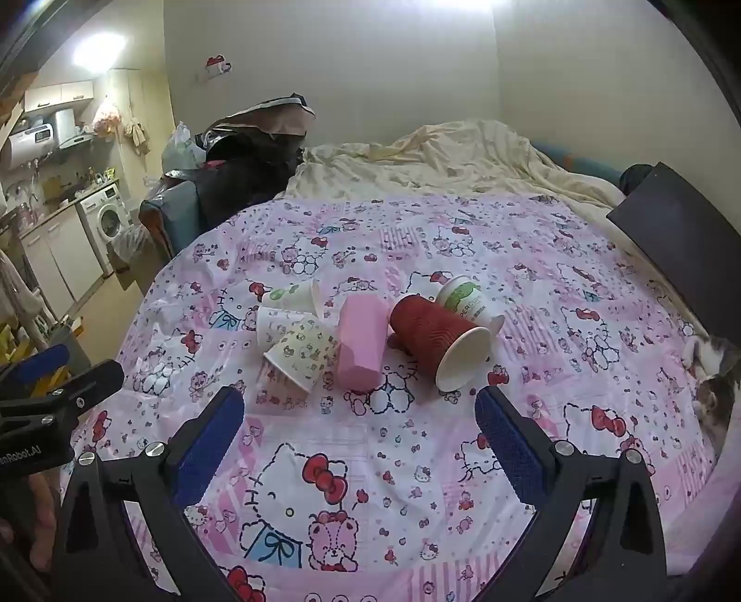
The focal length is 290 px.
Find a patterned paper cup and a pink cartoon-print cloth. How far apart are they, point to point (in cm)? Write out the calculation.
Patterned paper cup: pixel (307, 348), depth ~ 29.8 cm
Pink cartoon-print cloth: pixel (338, 494), depth ~ 22.4 cm
Gap across the image ~ 13.5 cm
Depth gap = 29.8 - 22.4 = 7.4 cm
Distance = sqrt(gap across the image**2 + depth gap**2) = sqrt(13.5**2 + 7.4**2) = 15.4 cm
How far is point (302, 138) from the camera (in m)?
1.13
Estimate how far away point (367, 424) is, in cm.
29.3
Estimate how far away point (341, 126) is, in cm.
140.5
